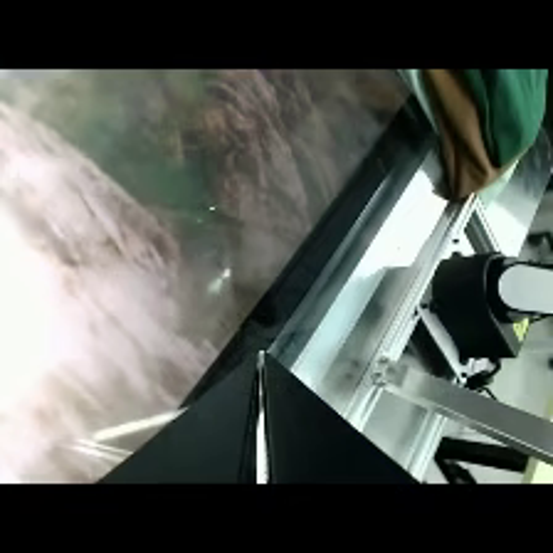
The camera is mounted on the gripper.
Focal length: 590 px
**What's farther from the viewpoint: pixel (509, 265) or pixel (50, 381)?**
The more distant is pixel (509, 265).

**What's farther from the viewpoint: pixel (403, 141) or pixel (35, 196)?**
The more distant is pixel (403, 141).

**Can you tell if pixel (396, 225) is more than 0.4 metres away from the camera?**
Yep

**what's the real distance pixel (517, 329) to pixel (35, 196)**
Roughly 0.613 metres.

